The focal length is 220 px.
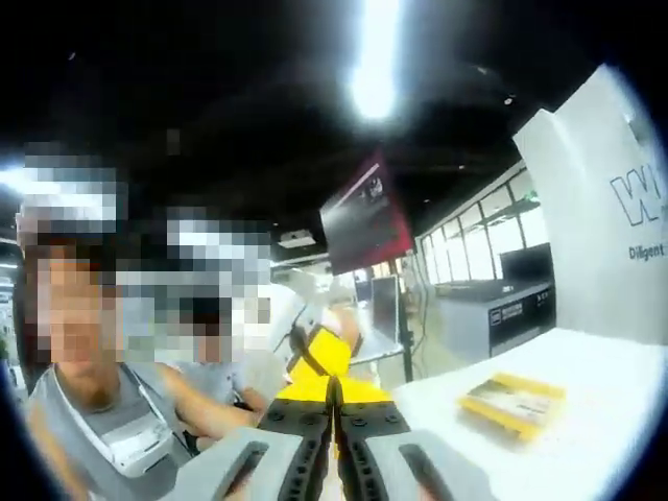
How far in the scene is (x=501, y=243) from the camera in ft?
10.12

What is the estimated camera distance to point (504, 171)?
2521mm

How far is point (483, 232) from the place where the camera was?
11.492 ft

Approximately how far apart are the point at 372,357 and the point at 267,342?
0.53 m

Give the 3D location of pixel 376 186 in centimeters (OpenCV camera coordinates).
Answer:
(13.5, -26.5, 63.9)

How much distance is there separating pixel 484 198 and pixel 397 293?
4.02 m

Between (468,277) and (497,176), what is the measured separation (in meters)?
2.24

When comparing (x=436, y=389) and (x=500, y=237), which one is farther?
(x=500, y=237)

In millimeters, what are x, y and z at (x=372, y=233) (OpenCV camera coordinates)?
(129, -125, 709)

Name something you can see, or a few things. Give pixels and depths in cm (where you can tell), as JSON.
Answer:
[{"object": "white lettered wall", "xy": [615, 208]}, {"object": "white table", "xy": [585, 449]}, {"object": "coffee pouch", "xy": [323, 353], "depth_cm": 14.3}, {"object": "hanging red banner", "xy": [364, 217], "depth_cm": 73.0}]

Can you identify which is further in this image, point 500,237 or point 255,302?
point 500,237

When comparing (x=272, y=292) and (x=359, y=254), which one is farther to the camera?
(x=359, y=254)

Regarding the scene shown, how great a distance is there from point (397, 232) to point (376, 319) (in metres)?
0.47

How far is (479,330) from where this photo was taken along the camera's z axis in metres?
1.87

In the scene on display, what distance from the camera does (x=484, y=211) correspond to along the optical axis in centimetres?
337.2

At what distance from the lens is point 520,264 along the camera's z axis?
249.7cm

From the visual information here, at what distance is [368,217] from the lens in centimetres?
70.9

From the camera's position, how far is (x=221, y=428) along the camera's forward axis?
340 mm
